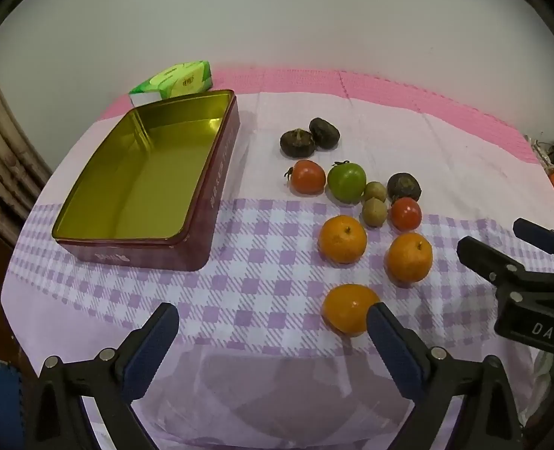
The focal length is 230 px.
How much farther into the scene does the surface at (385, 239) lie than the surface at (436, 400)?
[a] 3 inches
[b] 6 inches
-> [b] 6 inches
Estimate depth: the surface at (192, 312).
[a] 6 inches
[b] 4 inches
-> [a] 6 inches
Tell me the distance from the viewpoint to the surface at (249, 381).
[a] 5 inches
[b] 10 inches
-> [a] 5 inches
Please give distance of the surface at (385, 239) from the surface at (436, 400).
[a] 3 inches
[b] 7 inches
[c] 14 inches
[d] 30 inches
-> [b] 7 inches
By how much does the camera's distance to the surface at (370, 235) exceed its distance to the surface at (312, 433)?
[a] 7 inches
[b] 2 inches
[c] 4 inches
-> [c] 4 inches
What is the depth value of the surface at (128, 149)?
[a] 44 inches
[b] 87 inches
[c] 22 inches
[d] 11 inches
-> [d] 11 inches
